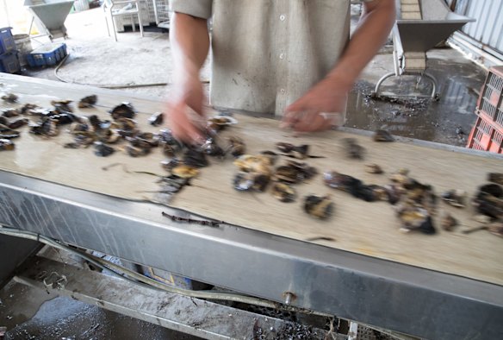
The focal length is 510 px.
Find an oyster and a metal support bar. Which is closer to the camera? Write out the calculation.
Oyster: pixel (251, 181), depth ≈ 113.0 cm
Metal support bar: pixel (422, 74), depth ≈ 354.1 cm
Depths: 113.0 < 354.1
Answer: oyster
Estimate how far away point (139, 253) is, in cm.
109.8
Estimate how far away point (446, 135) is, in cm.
315.5
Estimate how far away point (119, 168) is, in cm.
118.8
